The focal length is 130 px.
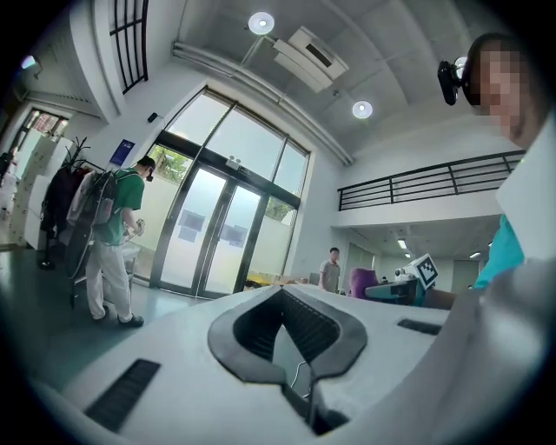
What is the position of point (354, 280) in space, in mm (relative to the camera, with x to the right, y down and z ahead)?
(187, 147, 273)

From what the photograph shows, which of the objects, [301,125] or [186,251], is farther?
[301,125]

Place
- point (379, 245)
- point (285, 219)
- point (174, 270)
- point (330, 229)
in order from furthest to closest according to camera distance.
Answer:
point (379, 245) → point (330, 229) → point (285, 219) → point (174, 270)

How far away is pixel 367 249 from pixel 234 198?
5.816 m

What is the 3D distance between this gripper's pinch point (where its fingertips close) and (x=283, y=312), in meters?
0.030

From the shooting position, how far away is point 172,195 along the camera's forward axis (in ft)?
6.359

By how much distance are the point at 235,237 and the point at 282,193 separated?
1.532 metres

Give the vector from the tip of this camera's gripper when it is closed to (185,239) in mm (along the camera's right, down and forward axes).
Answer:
(-1628, 301, 1920)

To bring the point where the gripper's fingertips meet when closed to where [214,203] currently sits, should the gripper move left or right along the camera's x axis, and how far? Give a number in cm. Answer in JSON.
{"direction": "left", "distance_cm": 120.5}

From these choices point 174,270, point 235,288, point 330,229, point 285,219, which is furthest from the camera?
point 330,229

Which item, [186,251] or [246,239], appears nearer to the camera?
[186,251]

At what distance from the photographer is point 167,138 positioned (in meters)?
1.827

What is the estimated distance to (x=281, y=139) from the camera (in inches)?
131.95

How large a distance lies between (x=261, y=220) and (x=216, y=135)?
213.2cm

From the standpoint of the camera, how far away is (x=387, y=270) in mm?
4796

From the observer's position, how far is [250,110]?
2.838 meters

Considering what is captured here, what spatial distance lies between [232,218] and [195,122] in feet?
7.469

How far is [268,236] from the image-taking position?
2901 mm

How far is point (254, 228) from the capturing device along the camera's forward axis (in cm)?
272.7

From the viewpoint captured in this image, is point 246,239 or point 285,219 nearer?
point 246,239

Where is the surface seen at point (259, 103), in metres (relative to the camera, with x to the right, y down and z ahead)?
(-0.451, -2.924, 2.661)

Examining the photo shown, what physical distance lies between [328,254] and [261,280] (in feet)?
6.716

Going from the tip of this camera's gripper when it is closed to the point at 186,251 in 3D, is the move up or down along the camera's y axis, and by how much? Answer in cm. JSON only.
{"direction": "down", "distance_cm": 51.8}

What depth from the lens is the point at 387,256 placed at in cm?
506.6

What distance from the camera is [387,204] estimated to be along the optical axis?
100.16 inches

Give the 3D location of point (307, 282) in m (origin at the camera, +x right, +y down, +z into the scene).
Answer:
(0.699, 1.427, 2.774)

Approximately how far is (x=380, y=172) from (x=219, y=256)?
4.490 m
